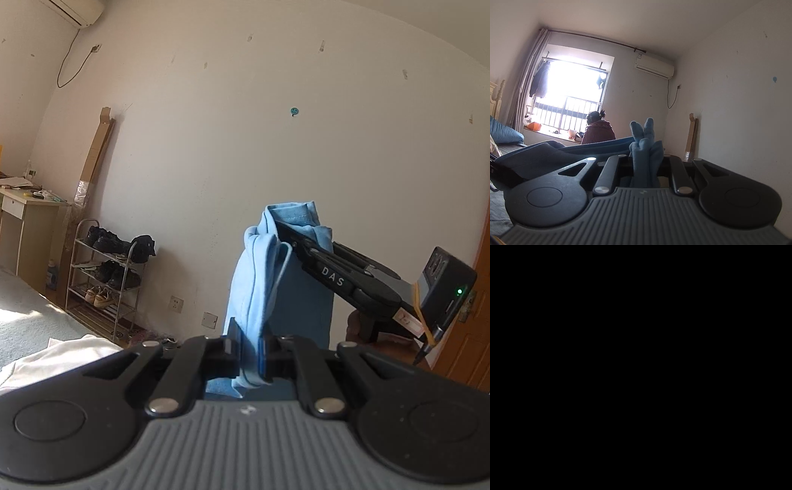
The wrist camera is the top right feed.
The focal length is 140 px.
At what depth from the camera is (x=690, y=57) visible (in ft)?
7.640

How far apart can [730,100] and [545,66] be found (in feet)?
11.107

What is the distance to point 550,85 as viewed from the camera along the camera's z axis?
2581 millimetres

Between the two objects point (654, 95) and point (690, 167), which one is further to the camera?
point (654, 95)

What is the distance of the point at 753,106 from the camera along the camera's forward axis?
1078 mm

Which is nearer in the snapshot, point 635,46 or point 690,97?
point 690,97

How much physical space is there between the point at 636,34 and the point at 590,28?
36.13 inches

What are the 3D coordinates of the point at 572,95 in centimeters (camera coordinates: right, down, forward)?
(-164.5, -49.2, 293.5)

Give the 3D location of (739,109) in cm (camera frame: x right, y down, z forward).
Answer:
(101.0, -7.8, 124.0)

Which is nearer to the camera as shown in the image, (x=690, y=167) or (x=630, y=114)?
(x=690, y=167)

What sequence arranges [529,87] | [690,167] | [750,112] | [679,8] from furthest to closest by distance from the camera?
[529,87] → [679,8] → [750,112] → [690,167]

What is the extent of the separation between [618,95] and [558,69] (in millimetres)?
1640

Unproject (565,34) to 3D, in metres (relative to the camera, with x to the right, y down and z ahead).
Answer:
(-1.656, -1.751, 2.270)

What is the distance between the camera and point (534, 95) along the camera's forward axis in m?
2.240

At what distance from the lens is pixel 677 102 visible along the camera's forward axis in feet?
8.147

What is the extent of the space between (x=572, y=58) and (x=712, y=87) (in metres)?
2.854

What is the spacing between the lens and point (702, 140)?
170.4cm

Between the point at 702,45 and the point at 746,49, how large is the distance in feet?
3.264

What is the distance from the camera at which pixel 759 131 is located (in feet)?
3.210

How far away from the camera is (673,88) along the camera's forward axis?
2.729 metres

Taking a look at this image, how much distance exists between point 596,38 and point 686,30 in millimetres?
1716

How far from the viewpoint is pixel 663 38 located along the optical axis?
227.7cm

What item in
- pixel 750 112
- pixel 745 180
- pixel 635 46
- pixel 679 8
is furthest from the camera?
pixel 635 46
